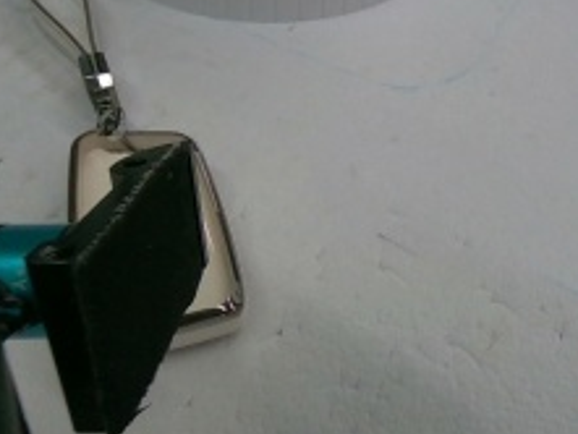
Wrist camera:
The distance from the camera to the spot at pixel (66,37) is 0.236 metres.
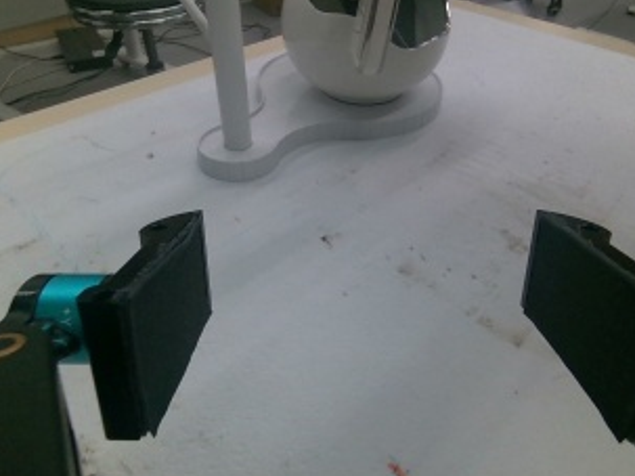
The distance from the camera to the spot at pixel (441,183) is 0.324 metres.
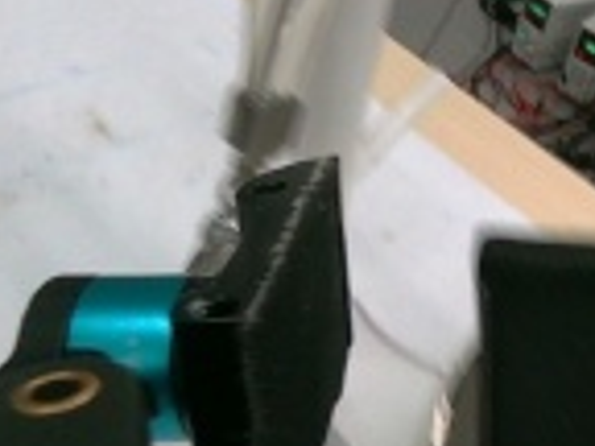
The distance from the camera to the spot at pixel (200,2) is 0.524 metres.
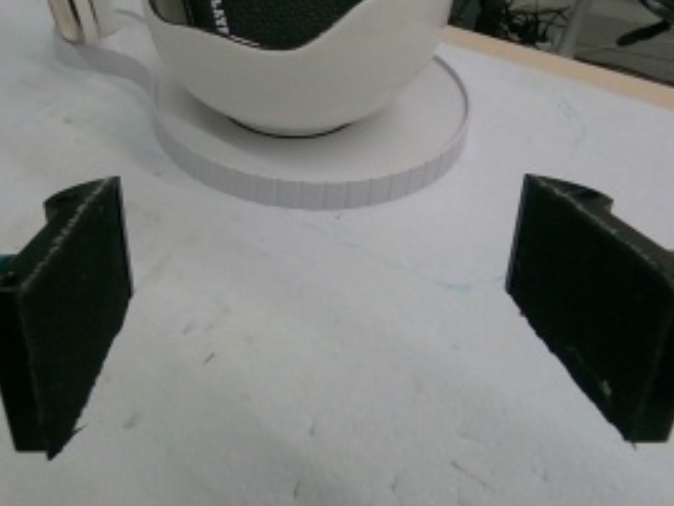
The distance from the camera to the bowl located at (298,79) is 0.207 metres.
